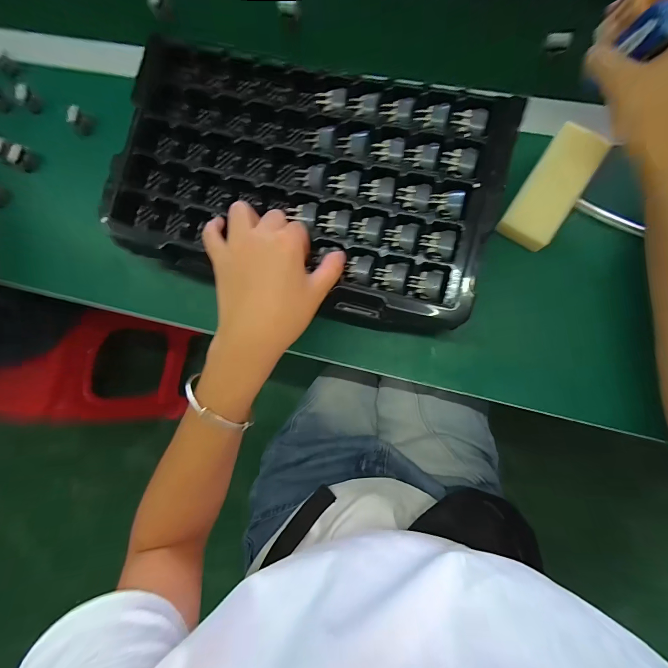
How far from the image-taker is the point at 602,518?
0.482m

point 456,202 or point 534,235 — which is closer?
point 456,202

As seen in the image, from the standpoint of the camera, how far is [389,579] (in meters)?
0.243

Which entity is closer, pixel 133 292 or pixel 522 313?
pixel 522 313

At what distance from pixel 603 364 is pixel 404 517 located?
27.0 cm

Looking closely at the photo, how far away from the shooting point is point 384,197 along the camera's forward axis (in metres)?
0.311

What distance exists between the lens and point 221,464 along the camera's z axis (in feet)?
1.005

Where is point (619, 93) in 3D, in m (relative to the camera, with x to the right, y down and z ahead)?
(0.247, -0.208, 0.291)

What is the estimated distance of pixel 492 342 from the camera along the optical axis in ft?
1.286

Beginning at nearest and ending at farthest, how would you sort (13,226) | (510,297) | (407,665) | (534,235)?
(407,665) < (534,235) < (510,297) < (13,226)

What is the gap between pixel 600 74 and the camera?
0.300 metres

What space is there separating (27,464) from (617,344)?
152.3 cm

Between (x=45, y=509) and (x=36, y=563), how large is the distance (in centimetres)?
18.1

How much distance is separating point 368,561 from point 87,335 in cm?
77.9

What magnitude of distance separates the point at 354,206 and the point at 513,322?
0.222 metres

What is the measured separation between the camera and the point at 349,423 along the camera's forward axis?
505 millimetres

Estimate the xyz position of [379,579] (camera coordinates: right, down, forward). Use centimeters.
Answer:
(3.3, 17.7, 24.3)

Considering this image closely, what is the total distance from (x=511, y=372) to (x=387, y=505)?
213 millimetres

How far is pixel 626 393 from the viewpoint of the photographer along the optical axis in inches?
12.59

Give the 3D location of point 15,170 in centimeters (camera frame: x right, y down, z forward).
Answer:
(-41.5, -21.4, 43.9)

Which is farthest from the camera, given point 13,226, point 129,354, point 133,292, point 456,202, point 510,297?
point 129,354

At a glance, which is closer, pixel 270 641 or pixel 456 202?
pixel 270 641

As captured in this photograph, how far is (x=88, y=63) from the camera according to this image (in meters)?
0.448
